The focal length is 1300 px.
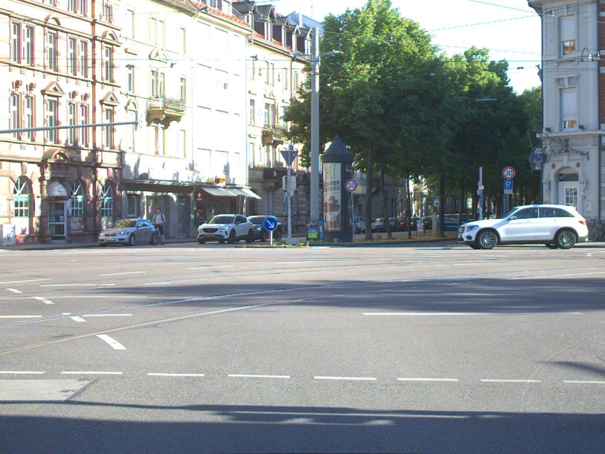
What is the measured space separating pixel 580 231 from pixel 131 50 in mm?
37902

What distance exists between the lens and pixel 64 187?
225 ft

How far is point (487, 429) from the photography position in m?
8.69

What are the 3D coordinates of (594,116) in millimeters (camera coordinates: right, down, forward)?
(13088, -4912, 57874)

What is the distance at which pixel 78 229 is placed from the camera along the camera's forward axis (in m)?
69.7

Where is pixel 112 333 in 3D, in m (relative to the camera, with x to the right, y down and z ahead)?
(-2.09, 1.17, 14.26)

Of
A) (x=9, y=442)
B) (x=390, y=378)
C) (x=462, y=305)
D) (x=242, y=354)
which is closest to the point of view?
(x=9, y=442)

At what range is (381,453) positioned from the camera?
7.86 meters

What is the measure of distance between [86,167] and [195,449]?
212 feet

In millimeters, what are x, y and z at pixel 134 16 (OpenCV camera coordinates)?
(-9969, -12403, 77004)

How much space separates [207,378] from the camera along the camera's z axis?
10.7 m

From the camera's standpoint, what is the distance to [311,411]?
9180 mm

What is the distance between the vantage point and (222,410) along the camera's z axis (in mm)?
9232

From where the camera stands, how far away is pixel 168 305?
1820 cm

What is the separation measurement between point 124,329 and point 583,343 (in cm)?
509

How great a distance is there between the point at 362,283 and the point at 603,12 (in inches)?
1493

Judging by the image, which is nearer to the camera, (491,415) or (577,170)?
(491,415)

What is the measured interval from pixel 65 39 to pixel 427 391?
61.8 m

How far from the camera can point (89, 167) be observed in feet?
235

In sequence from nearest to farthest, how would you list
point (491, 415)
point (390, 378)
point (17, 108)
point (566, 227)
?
point (491, 415), point (390, 378), point (566, 227), point (17, 108)

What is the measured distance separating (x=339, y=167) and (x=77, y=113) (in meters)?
15.3

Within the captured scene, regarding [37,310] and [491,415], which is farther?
[37,310]

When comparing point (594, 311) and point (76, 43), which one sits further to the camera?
point (76, 43)
